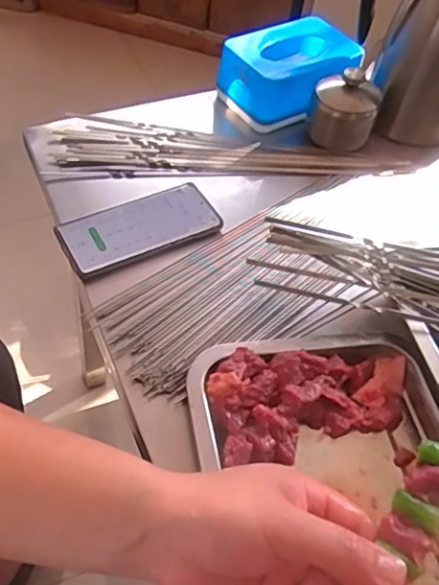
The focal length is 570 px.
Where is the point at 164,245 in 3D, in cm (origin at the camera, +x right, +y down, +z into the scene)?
(-5.8, -4.8, 58.8)

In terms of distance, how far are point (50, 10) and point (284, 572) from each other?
206.9 centimetres

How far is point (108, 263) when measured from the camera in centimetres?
56.5

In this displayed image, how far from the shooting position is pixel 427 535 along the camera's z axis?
327 mm

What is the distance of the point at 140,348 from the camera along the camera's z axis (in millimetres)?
513

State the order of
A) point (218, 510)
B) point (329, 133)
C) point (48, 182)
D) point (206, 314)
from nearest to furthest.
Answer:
point (218, 510) → point (206, 314) → point (48, 182) → point (329, 133)

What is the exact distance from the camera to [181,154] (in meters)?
0.689

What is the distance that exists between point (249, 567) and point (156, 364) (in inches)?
8.41

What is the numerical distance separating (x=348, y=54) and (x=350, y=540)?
1.997 feet

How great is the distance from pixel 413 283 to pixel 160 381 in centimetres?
24.8

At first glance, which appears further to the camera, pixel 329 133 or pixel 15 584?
pixel 15 584

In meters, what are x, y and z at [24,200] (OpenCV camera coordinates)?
(-0.497, -0.233, 1.408)

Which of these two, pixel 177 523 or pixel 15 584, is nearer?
pixel 177 523

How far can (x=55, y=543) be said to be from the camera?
336mm

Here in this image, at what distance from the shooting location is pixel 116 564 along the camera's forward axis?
13.13 inches

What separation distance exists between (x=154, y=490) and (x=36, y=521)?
0.074m

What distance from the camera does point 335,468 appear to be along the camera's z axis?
46.7 cm

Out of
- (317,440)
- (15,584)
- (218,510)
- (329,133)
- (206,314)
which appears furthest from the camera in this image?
(15,584)

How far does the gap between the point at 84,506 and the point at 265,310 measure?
27.4 cm

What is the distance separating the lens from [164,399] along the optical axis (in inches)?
19.33

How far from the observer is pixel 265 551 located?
0.310 meters

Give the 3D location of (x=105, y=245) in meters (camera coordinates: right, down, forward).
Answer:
(-0.117, -0.049, 0.576)
